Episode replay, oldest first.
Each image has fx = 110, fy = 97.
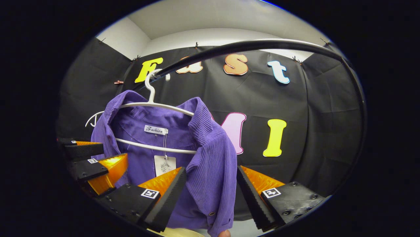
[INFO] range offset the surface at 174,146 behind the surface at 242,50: 111 mm
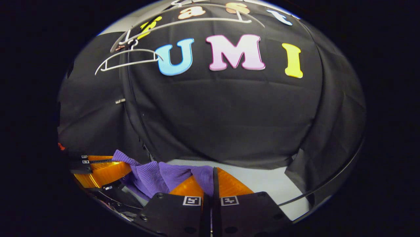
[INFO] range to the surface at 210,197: 72 mm
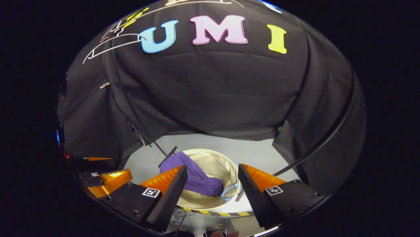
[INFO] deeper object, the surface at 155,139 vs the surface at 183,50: the surface at 155,139
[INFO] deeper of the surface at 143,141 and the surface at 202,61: the surface at 143,141
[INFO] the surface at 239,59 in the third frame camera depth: 550 mm
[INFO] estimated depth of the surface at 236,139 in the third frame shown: 1037 mm
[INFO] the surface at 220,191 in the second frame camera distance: 80 mm
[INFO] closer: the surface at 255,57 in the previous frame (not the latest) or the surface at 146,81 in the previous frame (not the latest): the surface at 255,57 in the previous frame (not the latest)
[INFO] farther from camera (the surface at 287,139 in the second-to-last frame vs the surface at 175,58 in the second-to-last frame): the surface at 287,139 in the second-to-last frame
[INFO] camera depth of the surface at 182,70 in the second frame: 615 mm
